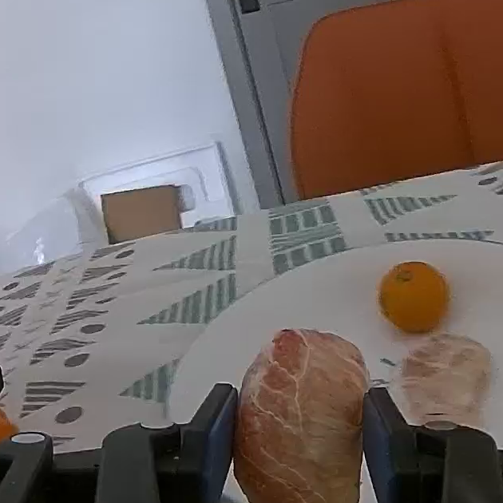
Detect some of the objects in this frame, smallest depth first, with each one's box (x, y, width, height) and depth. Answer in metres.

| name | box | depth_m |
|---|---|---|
| orange fruit | [378, 261, 72, 73] | 0.306 |
| cardboard box | [101, 185, 80, 59] | 1.743 |

